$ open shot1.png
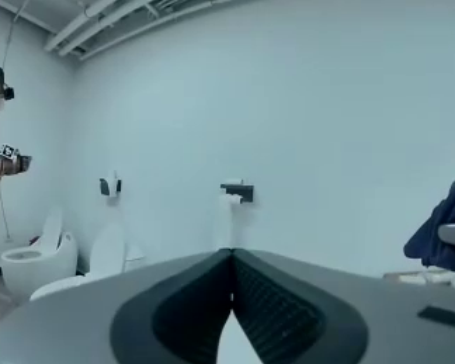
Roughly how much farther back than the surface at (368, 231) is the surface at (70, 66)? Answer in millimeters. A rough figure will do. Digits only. 991
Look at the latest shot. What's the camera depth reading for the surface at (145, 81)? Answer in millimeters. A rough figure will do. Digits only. 1548
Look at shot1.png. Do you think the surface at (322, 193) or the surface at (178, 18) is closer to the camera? surface at (322, 193)
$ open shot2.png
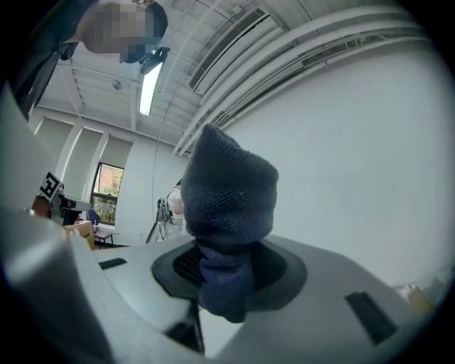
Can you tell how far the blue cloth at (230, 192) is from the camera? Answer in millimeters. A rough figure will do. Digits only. 63
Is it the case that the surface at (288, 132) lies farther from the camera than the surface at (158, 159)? No.
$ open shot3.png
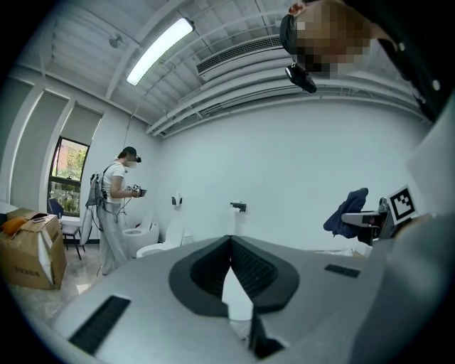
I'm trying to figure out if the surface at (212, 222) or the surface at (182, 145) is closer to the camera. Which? surface at (212, 222)
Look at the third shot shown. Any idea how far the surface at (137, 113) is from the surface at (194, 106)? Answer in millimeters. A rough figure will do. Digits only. 1369
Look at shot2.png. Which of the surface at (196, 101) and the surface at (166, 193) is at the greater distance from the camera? surface at (166, 193)
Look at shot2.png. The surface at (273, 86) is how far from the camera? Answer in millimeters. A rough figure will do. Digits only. 1026
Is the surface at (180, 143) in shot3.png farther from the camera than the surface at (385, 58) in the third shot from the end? Yes.
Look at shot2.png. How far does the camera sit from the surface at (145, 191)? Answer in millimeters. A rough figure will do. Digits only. 2049
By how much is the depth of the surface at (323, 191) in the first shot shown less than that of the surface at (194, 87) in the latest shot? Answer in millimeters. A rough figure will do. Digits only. 316
